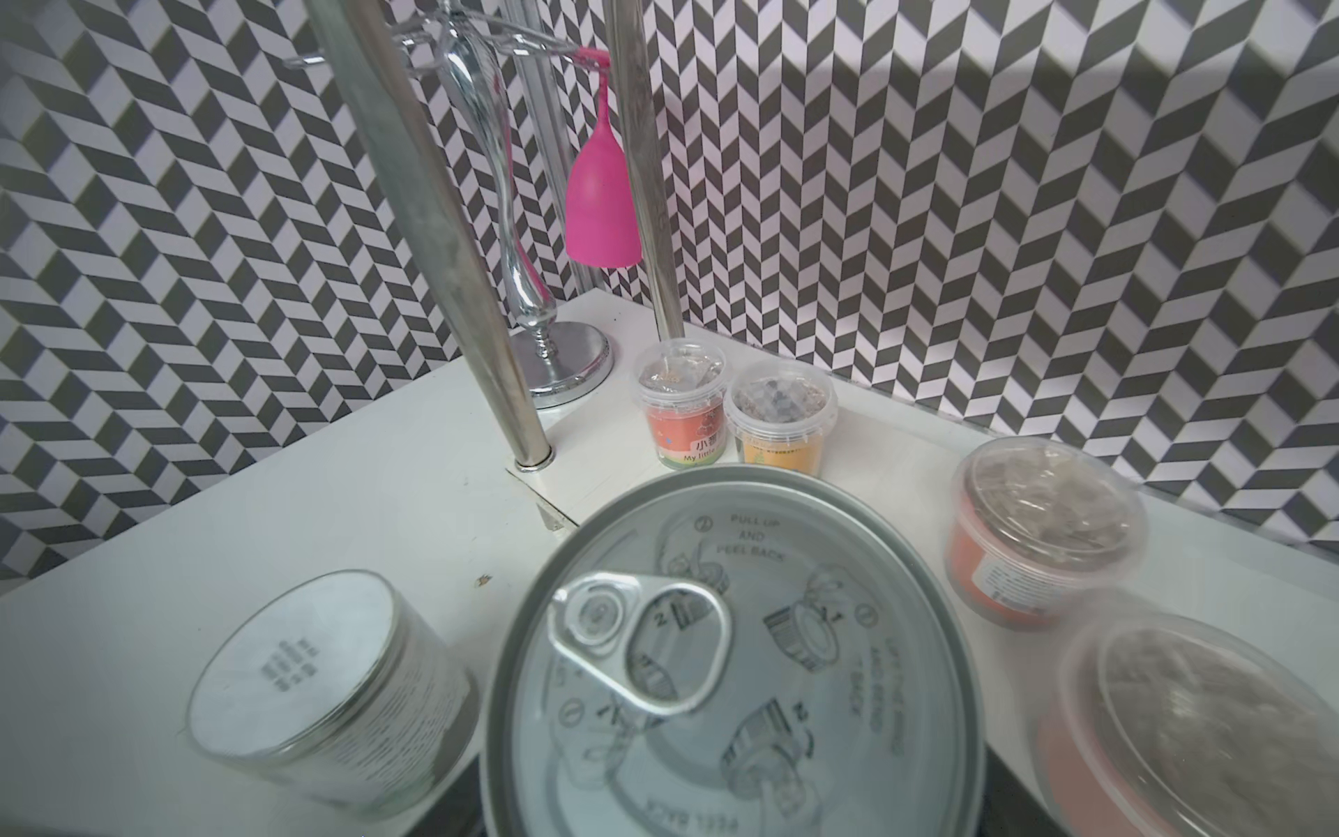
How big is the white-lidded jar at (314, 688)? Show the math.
Actual size ≈ 12.2 cm
Edge pixels: (249, 618), (418, 799)
Size in the image = √((418 - 249)² + (799 - 618)²) = 248 px
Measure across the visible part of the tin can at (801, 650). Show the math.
Actual size ≈ 7.5 cm
Edge pixels: (503, 650), (967, 650)
Size in the image = 967 - 503 = 464 px
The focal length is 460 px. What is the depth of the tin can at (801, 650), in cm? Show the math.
Distance = focal length · actual size / size in the image = 460 · 7.5 / 464 = 7.4 cm
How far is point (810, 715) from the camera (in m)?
0.067
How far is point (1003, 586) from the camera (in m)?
0.222
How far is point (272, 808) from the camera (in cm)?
25.9
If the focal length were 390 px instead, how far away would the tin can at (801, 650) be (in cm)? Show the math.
Distance = focal length · actual size / size in the image = 390 · 7.5 / 464 = 6.3 cm
